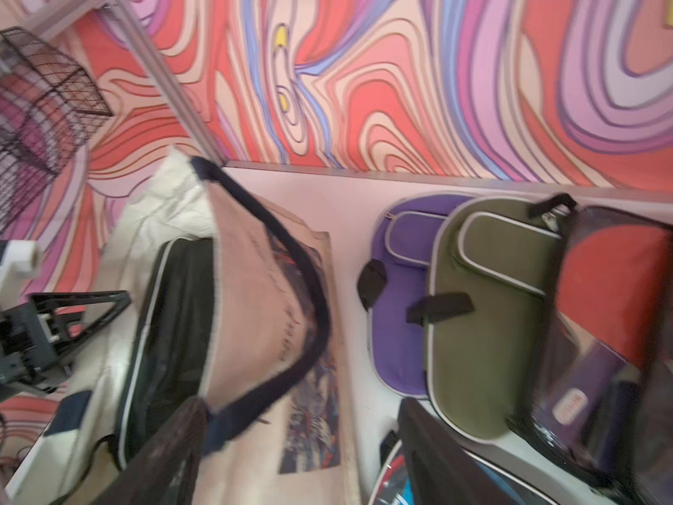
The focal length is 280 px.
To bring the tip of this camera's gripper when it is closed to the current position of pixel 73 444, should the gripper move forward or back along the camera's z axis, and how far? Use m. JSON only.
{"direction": "forward", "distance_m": 0.108}

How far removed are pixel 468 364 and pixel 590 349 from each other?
105 mm

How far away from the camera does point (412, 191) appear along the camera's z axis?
52.2cm

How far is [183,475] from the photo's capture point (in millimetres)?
73

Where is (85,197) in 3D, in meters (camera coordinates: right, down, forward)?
(-0.483, -0.099, 0.484)

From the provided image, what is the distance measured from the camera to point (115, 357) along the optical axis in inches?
10.16

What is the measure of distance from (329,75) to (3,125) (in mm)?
510

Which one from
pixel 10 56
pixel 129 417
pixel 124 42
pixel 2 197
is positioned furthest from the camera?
pixel 124 42

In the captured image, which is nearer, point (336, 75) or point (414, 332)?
point (414, 332)

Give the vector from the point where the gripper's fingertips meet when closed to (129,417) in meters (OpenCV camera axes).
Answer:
(-0.172, 0.087, 0.135)

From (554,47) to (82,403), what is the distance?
59.7 centimetres

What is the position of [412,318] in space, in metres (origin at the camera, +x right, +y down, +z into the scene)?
(0.089, 0.075, 0.363)

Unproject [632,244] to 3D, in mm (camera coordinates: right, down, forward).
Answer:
(316, -8, 353)

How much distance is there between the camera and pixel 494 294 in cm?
36.2

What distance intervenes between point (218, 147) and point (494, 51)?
23.86 inches

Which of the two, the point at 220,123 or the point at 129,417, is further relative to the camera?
the point at 220,123

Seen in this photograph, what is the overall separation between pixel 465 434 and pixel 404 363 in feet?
0.273

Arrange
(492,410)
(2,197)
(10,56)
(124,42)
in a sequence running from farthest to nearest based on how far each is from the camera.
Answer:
(124,42) → (2,197) → (10,56) → (492,410)

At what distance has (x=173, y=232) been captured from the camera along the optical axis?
14.15 inches

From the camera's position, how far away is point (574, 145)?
17.04 inches

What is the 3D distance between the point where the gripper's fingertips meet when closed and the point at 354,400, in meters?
0.298

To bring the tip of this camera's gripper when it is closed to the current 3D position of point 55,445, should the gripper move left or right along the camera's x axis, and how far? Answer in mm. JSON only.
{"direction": "left", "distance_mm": 214}

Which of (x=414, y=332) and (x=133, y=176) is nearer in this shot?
(x=414, y=332)

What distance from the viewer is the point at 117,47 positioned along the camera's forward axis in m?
0.487

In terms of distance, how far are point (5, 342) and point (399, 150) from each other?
56.3cm

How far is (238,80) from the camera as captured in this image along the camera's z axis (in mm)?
533

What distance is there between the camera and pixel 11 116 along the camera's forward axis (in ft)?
1.218
